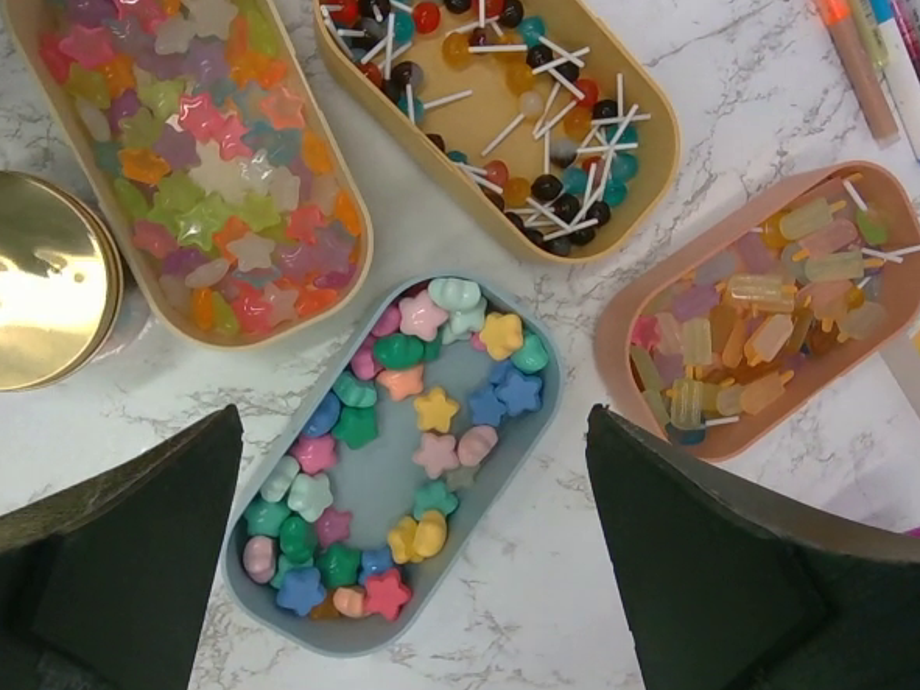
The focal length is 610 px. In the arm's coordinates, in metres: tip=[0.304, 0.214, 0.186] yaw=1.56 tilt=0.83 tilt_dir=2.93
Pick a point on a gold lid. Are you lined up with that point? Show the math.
Gold lid: at (24, 278)
Where the gripper would land, going straight down: (350, 365)
Gap right in the picture ≈ -0.125 m
Gap up in the picture ≈ 0.041 m
Picture right, in the arm's axes = (cos(yaw), sin(yaw)) = (cos(1.56), sin(1.56)) = (0.011, 1.000)
Picture up, in the arm's axes = (-sin(yaw), cos(yaw)) = (-1.000, 0.011)
Move = gap right * picture right + gap up * picture up = -0.125 * (0.011, 1.000) + 0.041 * (-1.000, 0.011) = (-0.042, -0.125) m
New position = tip + move = (0.304, 0.214) + (-0.042, -0.125) = (0.262, 0.089) m
Distance to move = sqrt((-0.042)^2 + (-0.125)^2) = 0.132 m
Lined up (within 0.02 m)? 0.132 >= 0.02, so no
